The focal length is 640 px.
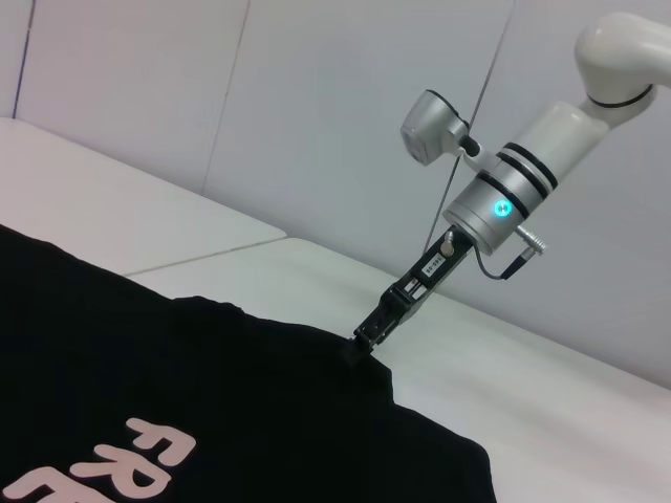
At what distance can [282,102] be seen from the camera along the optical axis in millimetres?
907

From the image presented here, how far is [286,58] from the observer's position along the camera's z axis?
0.893m

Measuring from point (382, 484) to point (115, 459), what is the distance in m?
0.160

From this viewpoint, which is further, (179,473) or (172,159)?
(172,159)

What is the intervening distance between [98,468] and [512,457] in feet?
1.022

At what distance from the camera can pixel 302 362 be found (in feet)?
1.721

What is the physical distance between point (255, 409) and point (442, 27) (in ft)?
1.897

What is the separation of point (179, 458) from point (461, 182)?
1.907ft

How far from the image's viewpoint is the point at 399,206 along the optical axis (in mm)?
878

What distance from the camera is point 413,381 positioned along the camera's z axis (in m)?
0.576

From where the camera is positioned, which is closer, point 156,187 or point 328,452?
point 328,452

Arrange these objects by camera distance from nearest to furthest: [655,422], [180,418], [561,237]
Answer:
1. [180,418]
2. [655,422]
3. [561,237]

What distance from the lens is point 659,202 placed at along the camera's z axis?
0.775 m

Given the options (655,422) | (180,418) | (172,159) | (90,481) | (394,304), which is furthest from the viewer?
(172,159)

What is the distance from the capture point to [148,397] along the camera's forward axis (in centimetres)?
41.6

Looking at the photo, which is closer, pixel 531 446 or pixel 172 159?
pixel 531 446

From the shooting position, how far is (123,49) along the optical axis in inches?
38.29

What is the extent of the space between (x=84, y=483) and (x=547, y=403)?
1.477ft

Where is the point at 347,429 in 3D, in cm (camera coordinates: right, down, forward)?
(1.3, 12.2, 44.7)

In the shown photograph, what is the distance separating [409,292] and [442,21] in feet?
1.471

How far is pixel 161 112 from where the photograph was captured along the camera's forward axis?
972mm

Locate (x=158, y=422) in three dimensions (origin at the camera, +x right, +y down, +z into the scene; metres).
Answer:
(-0.104, 0.103, 0.394)

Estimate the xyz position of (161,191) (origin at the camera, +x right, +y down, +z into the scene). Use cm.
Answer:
(-24.1, -9.2, 92.7)
